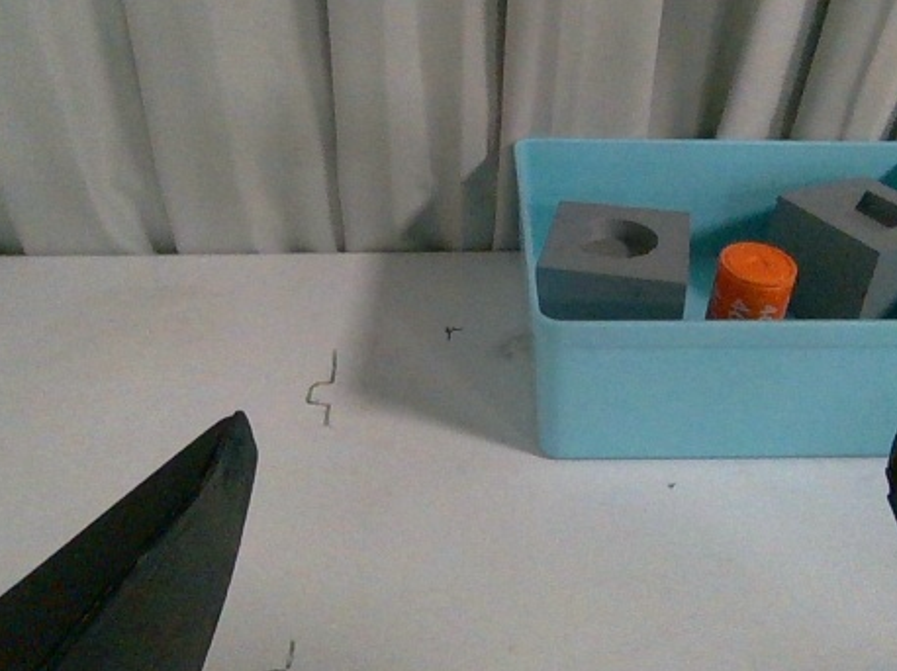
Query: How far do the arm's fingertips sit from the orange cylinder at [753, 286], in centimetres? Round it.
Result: The orange cylinder at [753, 286] lies roughly 39 cm from the fingertips.
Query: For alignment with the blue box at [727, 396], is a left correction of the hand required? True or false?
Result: false
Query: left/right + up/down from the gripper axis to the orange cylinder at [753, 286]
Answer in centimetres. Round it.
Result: To center the orange cylinder at [753, 286] on the tool axis, the gripper moves 15 cm to the right and 17 cm down.
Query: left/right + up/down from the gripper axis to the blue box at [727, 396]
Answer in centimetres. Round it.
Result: Aligning the claw with the blue box at [727, 396] in the tool frame takes 12 cm to the right and 20 cm down.
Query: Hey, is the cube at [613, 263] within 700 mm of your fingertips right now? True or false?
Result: true
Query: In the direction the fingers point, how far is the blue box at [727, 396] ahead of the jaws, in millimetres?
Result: The gripper's remaining advance to be level with the blue box at [727, 396] is 245 mm.
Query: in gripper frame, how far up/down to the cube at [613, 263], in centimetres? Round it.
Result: The TCP, moving up or down in gripper coordinates to center on the cube at [613, 263], needs to go 16 cm down.
